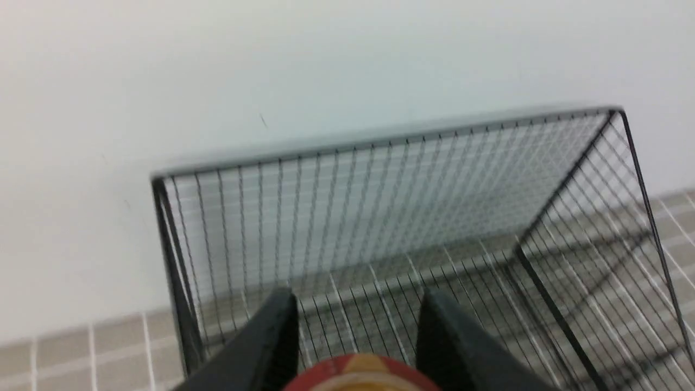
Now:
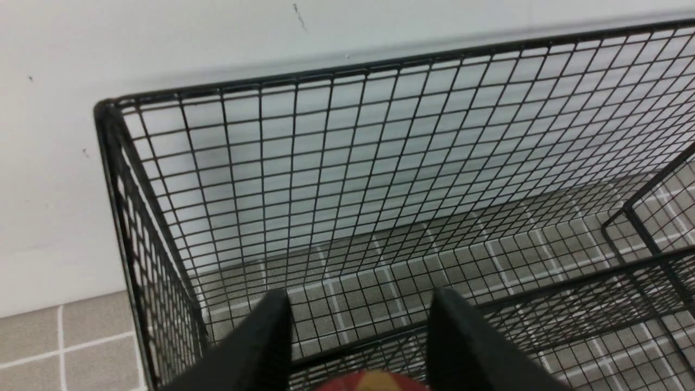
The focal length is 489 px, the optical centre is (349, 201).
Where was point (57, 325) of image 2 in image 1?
[89, 338]
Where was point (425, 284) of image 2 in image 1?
[367, 311]
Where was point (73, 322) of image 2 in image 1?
[100, 337]
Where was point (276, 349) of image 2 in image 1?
on the gripper
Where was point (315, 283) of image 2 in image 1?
hidden
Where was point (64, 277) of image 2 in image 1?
[99, 301]
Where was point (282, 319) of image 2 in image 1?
on the gripper
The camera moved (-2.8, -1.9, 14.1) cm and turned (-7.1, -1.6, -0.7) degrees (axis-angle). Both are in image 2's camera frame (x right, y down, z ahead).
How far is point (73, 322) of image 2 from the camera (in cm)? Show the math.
Match in image 1: (100, 337)
Lens distortion: small
Corrected for the turn = (100, 337) rotated by (7.1, 1.6, 0.7) degrees = (122, 269)
Parallax in y = 269 - 322 = -53 px
Pixels from centre = 269 - 201 = 68 px
Depth = (focal length * move down - pixels from centre * move ahead) / parallax = (489 * (-1.9) - 68 * 14.1) / (-53) = (-929.1 - 958.8) / (-53) = -1887.9 / (-53) = 35.6 cm
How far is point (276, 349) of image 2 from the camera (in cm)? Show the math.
Match in image 1: it moves with the camera, so can't triangulate
Estimated depth: about 9.6 cm
